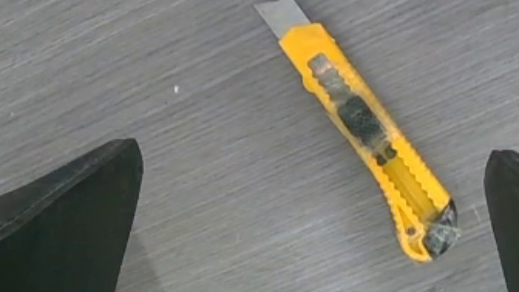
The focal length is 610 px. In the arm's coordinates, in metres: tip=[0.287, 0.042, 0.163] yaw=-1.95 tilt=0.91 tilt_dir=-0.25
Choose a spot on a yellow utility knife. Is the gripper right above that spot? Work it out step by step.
Yellow utility knife: at (422, 207)
Spot straight below the gripper: (361, 139)
Error right in the picture ≈ 0.028 m
Error up in the picture ≈ -0.032 m
Picture right, in the arm's axes = (cos(yaw), sin(yaw)) = (cos(-1.95), sin(-1.95)) = (-0.370, -0.929)
Picture up, in the arm's axes = (-sin(yaw), cos(yaw)) = (0.929, -0.370)
Move = error right * picture right + error up * picture up = 0.028 * (-0.370, -0.929) + (-0.032) * (0.929, -0.370) = (-0.040, -0.014) m
New position = tip + move = (0.287, 0.042) + (-0.040, -0.014) = (0.247, 0.028) m
Distance to move = sqrt((-0.040)^2 + (-0.014)^2) = 0.042 m
Lined up (within 0.02 m)? 0.042 >= 0.02, so no
